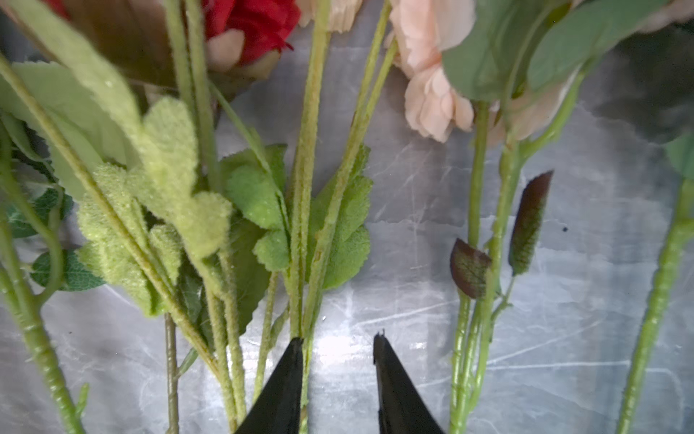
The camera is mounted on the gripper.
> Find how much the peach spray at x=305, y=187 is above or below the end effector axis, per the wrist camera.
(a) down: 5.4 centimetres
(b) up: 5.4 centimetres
b
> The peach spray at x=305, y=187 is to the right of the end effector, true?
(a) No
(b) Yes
a
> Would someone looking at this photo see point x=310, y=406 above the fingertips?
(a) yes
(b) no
b
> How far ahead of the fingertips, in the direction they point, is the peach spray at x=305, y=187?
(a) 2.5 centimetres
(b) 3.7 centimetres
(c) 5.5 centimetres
a
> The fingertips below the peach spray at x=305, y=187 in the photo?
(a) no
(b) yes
b
